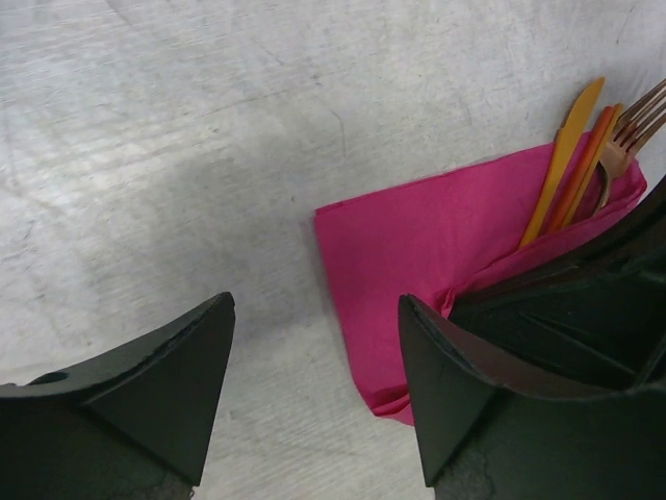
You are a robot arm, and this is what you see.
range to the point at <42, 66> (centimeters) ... 15
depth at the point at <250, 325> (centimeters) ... 19
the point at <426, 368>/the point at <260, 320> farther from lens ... point at <260, 320>
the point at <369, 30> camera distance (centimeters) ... 18
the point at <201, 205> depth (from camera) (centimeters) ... 17
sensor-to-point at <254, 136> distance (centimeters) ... 18
